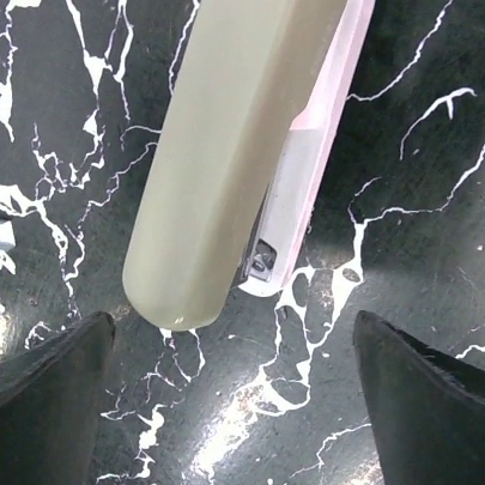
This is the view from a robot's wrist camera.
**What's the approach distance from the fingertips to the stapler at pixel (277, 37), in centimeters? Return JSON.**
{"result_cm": 1.0}

